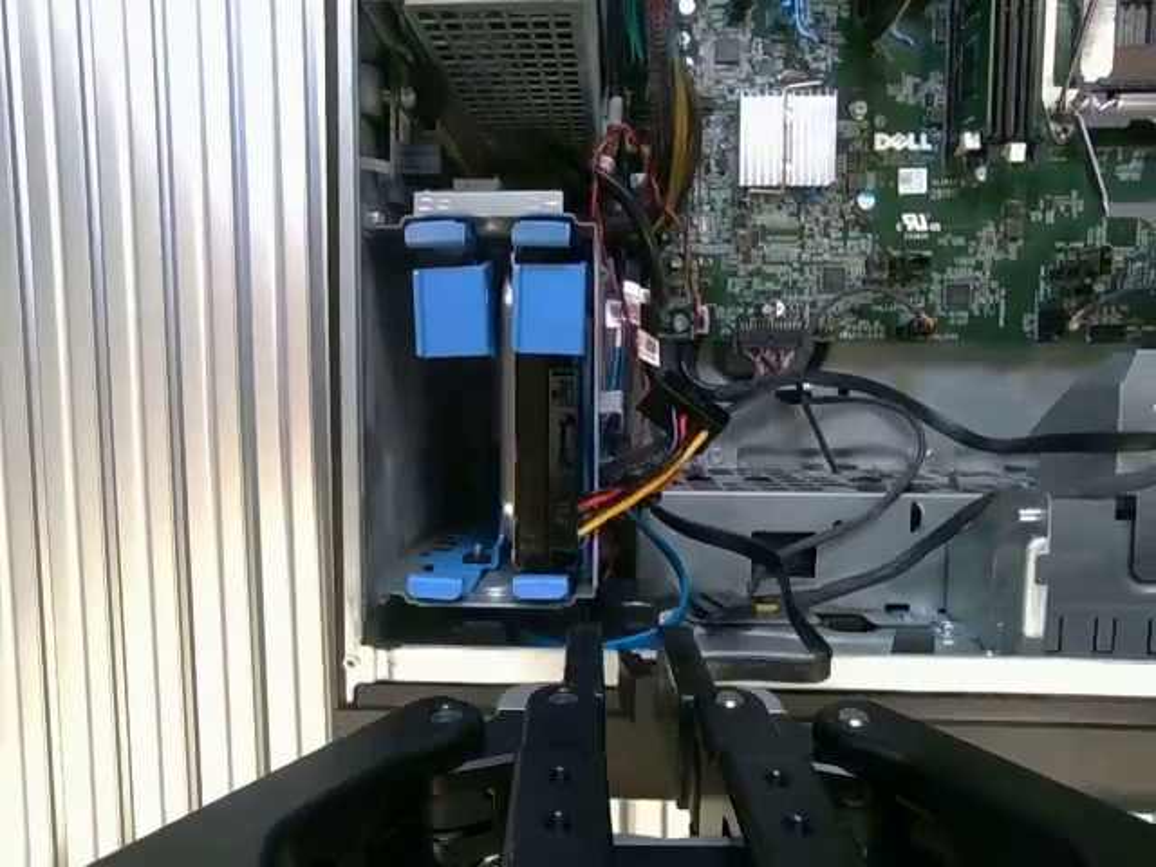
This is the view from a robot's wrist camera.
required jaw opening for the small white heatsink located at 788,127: 4 cm.
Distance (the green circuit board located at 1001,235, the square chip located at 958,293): 3 cm.
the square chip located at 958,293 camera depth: 34 cm.
